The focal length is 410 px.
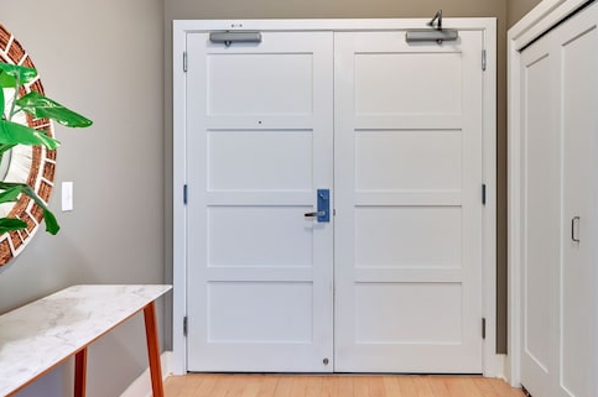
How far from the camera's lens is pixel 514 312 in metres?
2.31

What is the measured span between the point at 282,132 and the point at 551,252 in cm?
158

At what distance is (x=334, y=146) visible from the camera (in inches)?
97.3

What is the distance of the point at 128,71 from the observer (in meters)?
2.17

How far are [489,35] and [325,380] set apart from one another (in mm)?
2269

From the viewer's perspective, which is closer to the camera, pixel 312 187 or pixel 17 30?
pixel 17 30

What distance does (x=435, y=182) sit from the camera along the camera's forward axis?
2.43 metres

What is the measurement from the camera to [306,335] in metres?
2.57

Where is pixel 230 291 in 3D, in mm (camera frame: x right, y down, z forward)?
(-408, 562, 2609)

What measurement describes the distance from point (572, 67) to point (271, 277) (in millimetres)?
1926

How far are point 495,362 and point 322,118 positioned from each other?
70.9 inches

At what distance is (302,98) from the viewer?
2483 mm

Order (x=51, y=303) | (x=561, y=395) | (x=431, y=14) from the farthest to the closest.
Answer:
1. (x=431, y=14)
2. (x=561, y=395)
3. (x=51, y=303)

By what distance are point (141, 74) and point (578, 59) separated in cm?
215

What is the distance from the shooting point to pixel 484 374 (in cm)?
246

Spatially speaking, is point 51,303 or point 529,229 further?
point 529,229

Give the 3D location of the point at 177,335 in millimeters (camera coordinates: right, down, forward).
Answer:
(-728, 830, 2642)

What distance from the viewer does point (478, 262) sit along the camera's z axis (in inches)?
95.8

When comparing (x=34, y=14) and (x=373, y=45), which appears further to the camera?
(x=373, y=45)

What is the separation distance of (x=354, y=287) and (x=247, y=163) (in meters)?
1.00

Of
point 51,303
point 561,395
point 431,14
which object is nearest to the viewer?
point 51,303

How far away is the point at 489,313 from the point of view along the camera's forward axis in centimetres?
244

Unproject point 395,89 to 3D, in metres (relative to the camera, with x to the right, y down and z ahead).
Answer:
(0.58, -0.66, 2.42)
